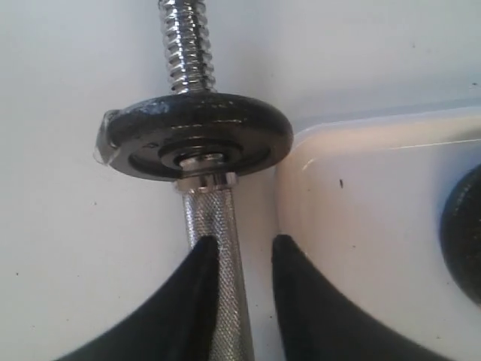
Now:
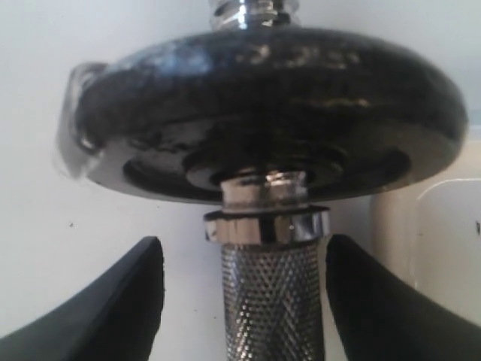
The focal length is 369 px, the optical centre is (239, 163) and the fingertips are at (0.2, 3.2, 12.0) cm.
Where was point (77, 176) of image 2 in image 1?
[107, 162]
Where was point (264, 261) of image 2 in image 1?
[202, 198]
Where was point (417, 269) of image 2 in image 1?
[307, 209]
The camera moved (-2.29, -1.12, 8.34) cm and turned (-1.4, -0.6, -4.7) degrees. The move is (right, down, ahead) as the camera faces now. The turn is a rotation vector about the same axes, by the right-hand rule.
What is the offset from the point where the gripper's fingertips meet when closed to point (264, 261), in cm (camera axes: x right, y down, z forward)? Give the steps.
Same point in image 1: (202, 198)
Lens distortion: small
Without the rotation = (202, 198) rotated by (1.4, 0.6, 4.7) degrees = (204, 186)
Parallax in y = 186 - 261 = -75 px
Pixels from centre = 186 - 163 = 23 px
Depth = (focal length * move down - pixels from centre * move ahead) / parallax = (369 * (-1.12) - 23 * 8.34) / (-75) = (-413.28 - 191.82) / (-75) = -605.1 / (-75) = 8.1 cm
Right of the camera = (x - centre x) * depth / focal length = (264 - 239) * 8.1 / 369 = 0.5 cm
Down from the camera = (y - centre y) * depth / focal length = (261 - 163) * 8.1 / 369 = 2.2 cm
Offset = (right, down, depth) - fingertips = (0.5, 2.2, 8.1) - (0.2, 3.2, 12.0) = (0.3, -1.0, -3.9) cm
Between the fingers? no
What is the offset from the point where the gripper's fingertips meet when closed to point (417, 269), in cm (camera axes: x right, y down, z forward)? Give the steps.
Same point in image 1: (307, 209)
Lens distortion: small
Without the rotation = (307, 209) rotated by (1.4, 0.6, 4.7) degrees = (307, 206)
Parallax in x = 307 - 417 = -110 px
Pixels from centre = 307 - 239 = 68 px
Depth = (focal length * move right - pixels from centre * move ahead) / parallax = (369 * (-2.29) - 68 * 8.34) / (-110) = (-845.01 - 567.12) / (-110) = -1412.13 / (-110) = 12.8 cm
Right of the camera = (x - centre x) * depth / focal length = (417 - 239) * 12.8 / 369 = 6.2 cm
Down from the camera = (y - centre y) * depth / focal length = (269 - 163) * 12.8 / 369 = 3.7 cm
Offset = (right, down, depth) - fingertips = (6.2, 3.7, 12.8) - (0.2, 3.2, 12.0) = (6.0, 0.5, 0.8) cm
Between the fingers? no
